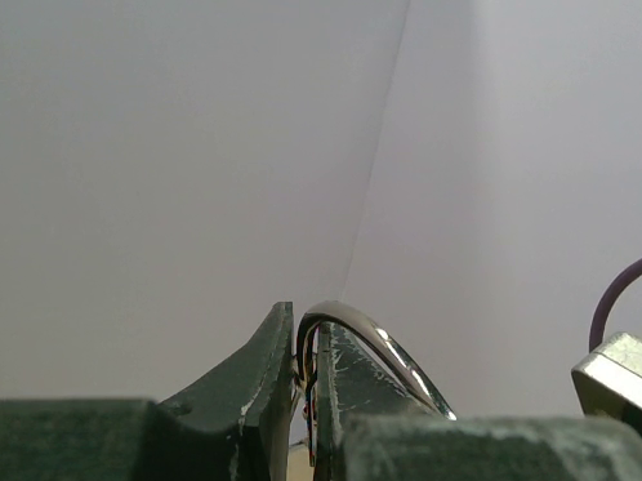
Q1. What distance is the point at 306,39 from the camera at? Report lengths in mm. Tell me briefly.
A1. The point at 306,39 is at a depth of 757 millimetres.

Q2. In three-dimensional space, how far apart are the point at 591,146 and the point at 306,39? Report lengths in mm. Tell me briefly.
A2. The distance from the point at 591,146 to the point at 306,39 is 441 millimetres.

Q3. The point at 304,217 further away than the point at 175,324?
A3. Yes

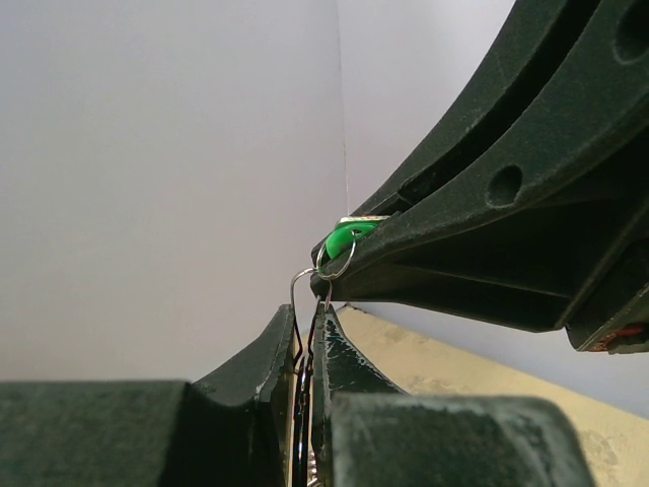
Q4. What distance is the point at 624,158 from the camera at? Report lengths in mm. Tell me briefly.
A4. The point at 624,158 is at a depth of 73 millimetres.

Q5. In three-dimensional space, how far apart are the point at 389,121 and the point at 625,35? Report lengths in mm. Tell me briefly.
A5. The distance from the point at 389,121 to the point at 625,35 is 739 millimetres.

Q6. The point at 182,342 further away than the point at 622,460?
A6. Yes

